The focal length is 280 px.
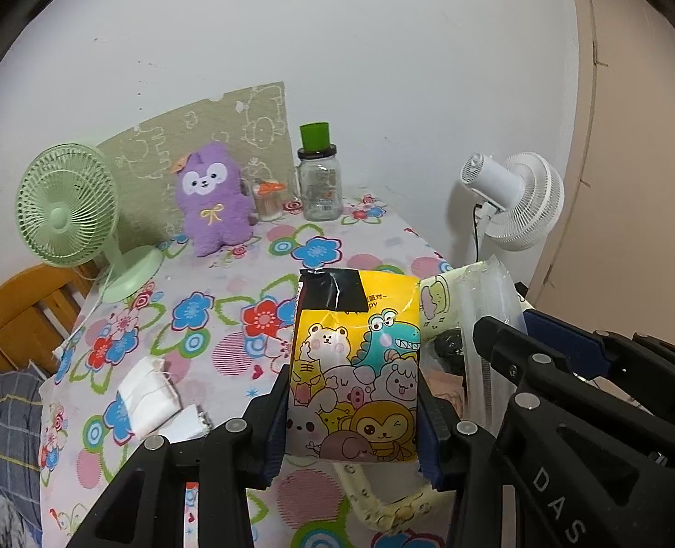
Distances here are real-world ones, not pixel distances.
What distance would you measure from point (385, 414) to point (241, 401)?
229mm

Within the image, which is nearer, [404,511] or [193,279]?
[404,511]

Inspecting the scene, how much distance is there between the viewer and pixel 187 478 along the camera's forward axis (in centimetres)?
5.8

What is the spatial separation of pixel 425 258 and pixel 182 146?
52.8 cm

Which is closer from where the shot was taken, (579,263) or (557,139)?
(557,139)

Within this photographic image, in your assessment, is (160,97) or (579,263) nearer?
(160,97)

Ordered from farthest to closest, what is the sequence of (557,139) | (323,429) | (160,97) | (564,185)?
(564,185) → (557,139) → (160,97) → (323,429)

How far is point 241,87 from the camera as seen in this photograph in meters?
0.462

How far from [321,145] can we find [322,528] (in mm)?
528

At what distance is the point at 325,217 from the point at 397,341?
1.512ft

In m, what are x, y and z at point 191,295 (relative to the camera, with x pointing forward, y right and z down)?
(0.409, -0.233, 0.030)

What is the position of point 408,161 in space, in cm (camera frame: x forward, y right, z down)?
(68.3, 18.2, -29.7)

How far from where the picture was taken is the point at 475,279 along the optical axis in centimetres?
14.8

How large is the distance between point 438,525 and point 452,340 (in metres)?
0.173

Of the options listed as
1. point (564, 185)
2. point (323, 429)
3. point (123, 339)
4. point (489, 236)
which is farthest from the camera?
point (564, 185)

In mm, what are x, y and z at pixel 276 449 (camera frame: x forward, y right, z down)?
(74, -20, 54)

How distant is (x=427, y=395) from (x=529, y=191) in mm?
699

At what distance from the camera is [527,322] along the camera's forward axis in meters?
0.121

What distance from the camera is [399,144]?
2.120 ft

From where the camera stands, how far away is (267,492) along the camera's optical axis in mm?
187

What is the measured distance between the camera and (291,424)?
0.286 ft

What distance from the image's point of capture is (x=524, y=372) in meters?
0.070

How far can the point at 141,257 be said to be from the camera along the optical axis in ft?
1.612
